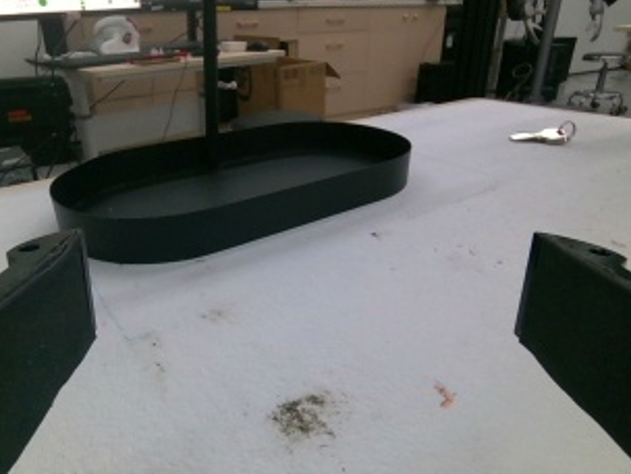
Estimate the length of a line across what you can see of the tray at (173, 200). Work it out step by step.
Actual size ~ 25.3 cm
Edge pixels: (60, 221), (407, 161)
Size in pixels = sqrt((407 - 60)**2 + (221 - 161)**2) = 352 px
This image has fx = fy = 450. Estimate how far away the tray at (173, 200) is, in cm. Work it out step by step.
Distance from the camera = focal length * actual size / size in pixels = 450 * 25.3 / 352 = 32.3 cm
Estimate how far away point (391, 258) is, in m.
0.267
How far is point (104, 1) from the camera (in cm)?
159.6
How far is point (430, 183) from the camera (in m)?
0.376
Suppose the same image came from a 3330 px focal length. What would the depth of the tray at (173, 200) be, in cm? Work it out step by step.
Distance from the camera = focal length * actual size / size in pixels = 3330 * 25.3 / 352 = 239.3 cm
